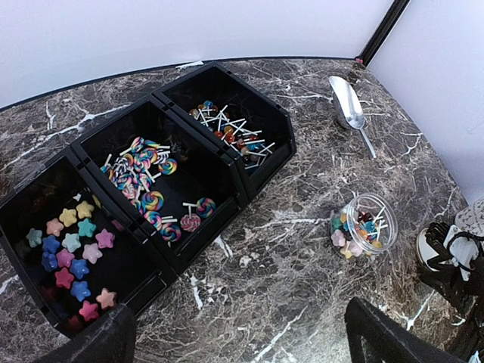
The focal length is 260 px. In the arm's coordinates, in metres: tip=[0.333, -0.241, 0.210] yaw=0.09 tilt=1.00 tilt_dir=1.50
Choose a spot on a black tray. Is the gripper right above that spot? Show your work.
Black tray: pixel (214, 83)
Where the gripper would land: (196, 325)
Gap right in the picture ≈ -0.003 m
Gap up in the picture ≈ 0.327 m
Picture right, in the arm's axes = (cos(yaw), sin(yaw)) = (cos(0.09), sin(0.09)) = (0.996, 0.090)
Picture up, in the arm's axes = (-sin(yaw), cos(yaw)) = (-0.090, 0.996)
Move = gap right × picture right + gap up × picture up = -0.003 × (0.996, 0.090) + 0.327 × (-0.090, 0.996) = (-0.032, 0.325) m
New position = tip + move = (0.333, -0.241) + (-0.032, 0.325) = (0.301, 0.084) m
Length of the move = √((-0.032)² + 0.325²) = 0.327 m
Lined up (within 0.02 m)? 0.327 ≥ 0.02, so no
